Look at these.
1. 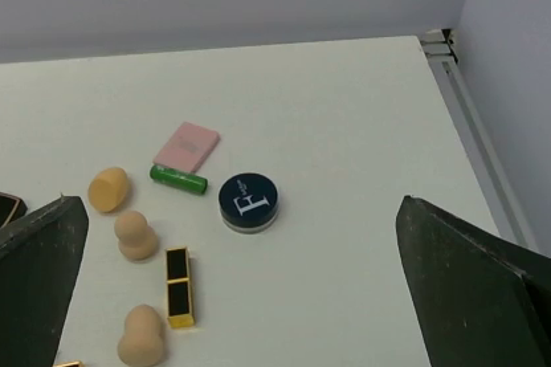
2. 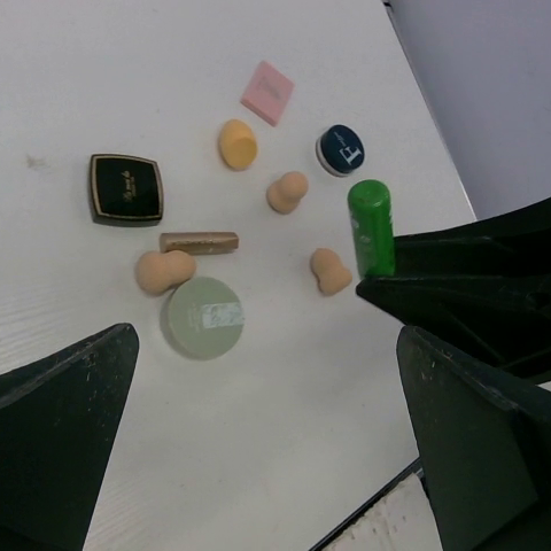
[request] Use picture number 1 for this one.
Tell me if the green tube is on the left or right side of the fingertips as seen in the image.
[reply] left
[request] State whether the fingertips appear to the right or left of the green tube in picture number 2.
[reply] left
